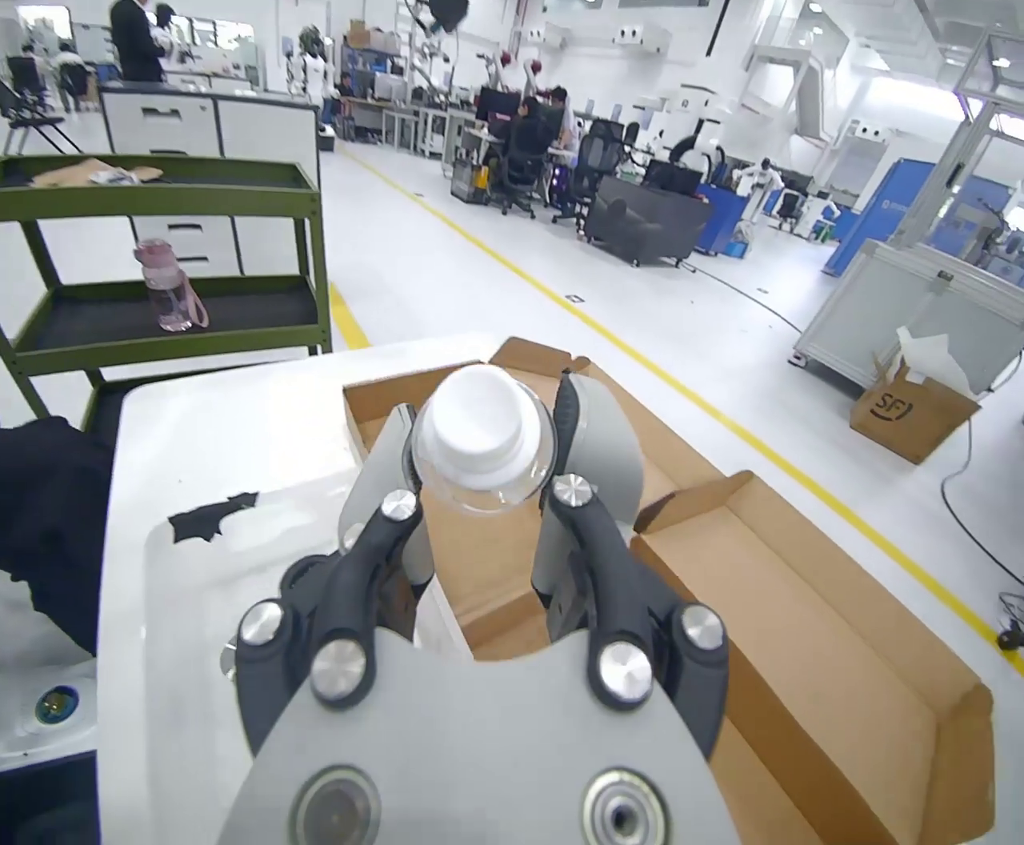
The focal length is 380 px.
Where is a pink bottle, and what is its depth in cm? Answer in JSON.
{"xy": [179, 309], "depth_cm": 89.6}
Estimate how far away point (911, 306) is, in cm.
171.3
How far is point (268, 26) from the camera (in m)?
3.983
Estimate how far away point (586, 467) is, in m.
0.101
